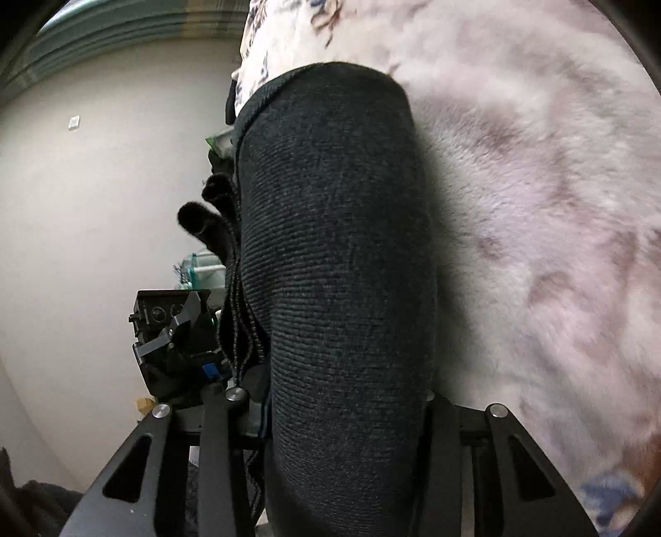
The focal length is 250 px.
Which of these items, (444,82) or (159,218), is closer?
(444,82)

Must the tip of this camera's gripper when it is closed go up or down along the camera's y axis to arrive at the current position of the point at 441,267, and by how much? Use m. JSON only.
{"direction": "up", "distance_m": 0.043}

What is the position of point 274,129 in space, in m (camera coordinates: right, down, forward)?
(-0.018, -0.049, 0.071)

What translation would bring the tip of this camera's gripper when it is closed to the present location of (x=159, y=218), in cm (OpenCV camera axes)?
(-109.9, -43.5, 119.2)

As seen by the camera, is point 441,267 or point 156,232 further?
point 156,232

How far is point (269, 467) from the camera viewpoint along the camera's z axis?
63 mm

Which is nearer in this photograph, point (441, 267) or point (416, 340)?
point (416, 340)

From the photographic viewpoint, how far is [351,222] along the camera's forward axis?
63 mm

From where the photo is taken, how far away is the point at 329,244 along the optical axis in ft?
0.209

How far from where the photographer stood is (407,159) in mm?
70

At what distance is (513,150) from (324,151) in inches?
2.91

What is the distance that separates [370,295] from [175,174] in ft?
5.756

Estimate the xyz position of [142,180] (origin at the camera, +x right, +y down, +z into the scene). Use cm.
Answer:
(-121.3, -64.7, 120.9)

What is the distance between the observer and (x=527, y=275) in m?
0.078

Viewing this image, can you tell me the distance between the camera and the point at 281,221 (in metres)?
0.070

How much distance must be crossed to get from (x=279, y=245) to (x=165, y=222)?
5.546ft

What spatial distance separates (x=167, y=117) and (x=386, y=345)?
1883 mm

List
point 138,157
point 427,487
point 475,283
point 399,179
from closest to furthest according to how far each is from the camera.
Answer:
point 427,487, point 399,179, point 475,283, point 138,157

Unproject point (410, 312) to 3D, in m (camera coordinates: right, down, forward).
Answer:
(0.020, 0.008, 0.062)

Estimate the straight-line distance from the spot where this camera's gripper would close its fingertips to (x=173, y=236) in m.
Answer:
1.644

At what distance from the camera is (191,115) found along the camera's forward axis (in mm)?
1223

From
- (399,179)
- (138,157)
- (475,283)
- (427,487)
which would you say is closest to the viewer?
(427,487)

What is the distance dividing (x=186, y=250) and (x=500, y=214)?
1711 millimetres

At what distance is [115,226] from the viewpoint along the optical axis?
1151mm

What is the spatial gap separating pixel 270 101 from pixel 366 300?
0.075m

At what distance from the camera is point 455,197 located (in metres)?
0.101

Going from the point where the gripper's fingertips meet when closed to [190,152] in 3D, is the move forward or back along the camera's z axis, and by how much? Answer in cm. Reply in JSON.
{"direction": "forward", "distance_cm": 118.6}
